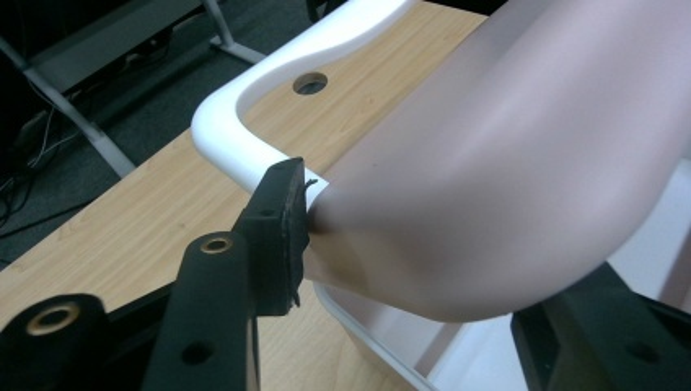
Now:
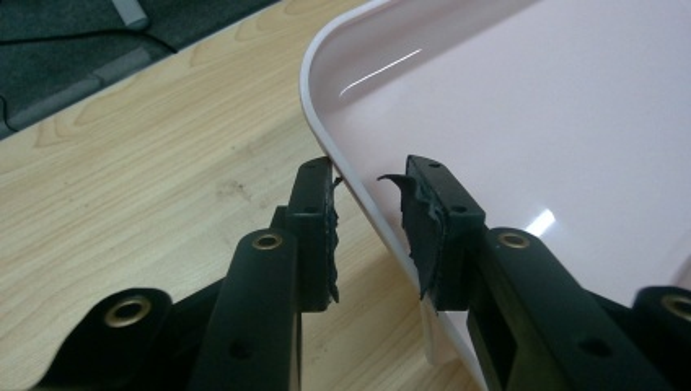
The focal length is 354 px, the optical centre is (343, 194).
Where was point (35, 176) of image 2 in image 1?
[59, 256]
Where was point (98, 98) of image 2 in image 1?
[94, 203]
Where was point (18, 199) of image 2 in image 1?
[50, 271]
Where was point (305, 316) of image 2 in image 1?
hidden
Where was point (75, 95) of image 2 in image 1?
hidden
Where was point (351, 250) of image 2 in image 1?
hidden
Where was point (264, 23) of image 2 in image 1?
[190, 134]
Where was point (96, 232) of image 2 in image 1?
[98, 275]
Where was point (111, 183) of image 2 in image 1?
[105, 246]
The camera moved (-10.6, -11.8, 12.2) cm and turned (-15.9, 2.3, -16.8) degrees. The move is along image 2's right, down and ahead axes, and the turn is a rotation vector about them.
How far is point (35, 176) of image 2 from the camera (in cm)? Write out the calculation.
Same point in image 1: (59, 256)
Lens distortion: small
Corrected for the turn = (59, 256) rotated by (15.9, -2.3, 16.8) degrees = (36, 67)
Parallax in y = 67 − 176 = -109 px
Pixels from centre = 67 − 194 = -127 px
Depth = (focal length × move down − pixels from centre × move ahead) ÷ parallax = (354 × (-11.8) − (-127) × 12.2) ÷ (-109) = (-4177.2 − (-1549.4)) ÷ (-109) = -2627.8 ÷ (-109) = 24.1 cm
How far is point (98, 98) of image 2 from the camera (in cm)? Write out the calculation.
Same point in image 1: (94, 203)
Lens distortion: small
Corrected for the turn = (94, 203) rotated by (15.9, -2.3, 16.8) degrees = (79, 20)
Parallax in y = 20 − 98 = -78 px
Pixels from centre = 20 − 194 = -174 px
Depth = (focal length × move down − pixels from centre × move ahead) ÷ parallax = (354 × (-11.8) − (-174) × 12.2) ÷ (-78) = (-4177.2 − (-2122.8)) ÷ (-78) = -2054.4 ÷ (-78) = 26.3 cm
